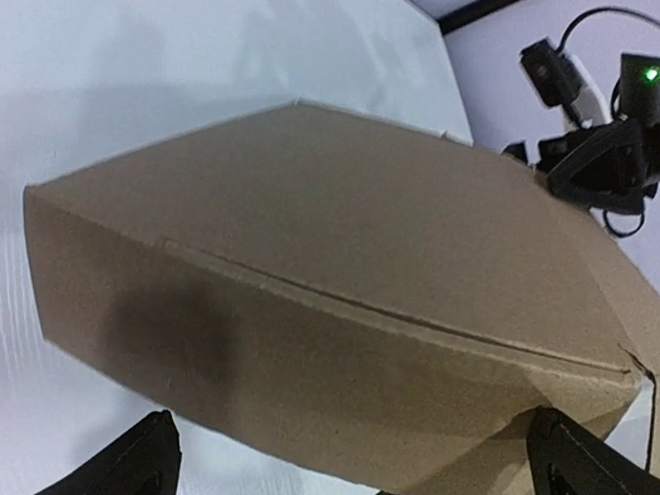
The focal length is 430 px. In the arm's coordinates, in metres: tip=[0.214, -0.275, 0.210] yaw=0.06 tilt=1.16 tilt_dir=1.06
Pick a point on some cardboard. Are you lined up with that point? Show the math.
Cardboard: at (355, 295)
Spot straight below the gripper: (293, 437)
Gap right in the image ≈ -0.008 m, after correcting for the viewing angle (in raw pixels, the point is right of the landing spot)
Gap up in the image ≈ 0.034 m
Image right, in the arm's axes = (cos(yaw), sin(yaw)) = (cos(0.06), sin(0.06)) = (0.998, 0.060)
Image up, in the arm's axes = (-sin(yaw), cos(yaw)) = (-0.060, 0.998)
Move = gap right * image right + gap up * image up = -0.008 * (0.998, 0.060) + 0.034 * (-0.060, 0.998) = (-0.010, 0.033) m
Goal = tip + move = (0.214, -0.275) + (-0.010, 0.033) = (0.204, -0.242) m
Distance to move = sqrt((-0.010)^2 + 0.033^2) = 0.034 m
Lined up (within 0.02 m)? 0.034 >= 0.02, so no
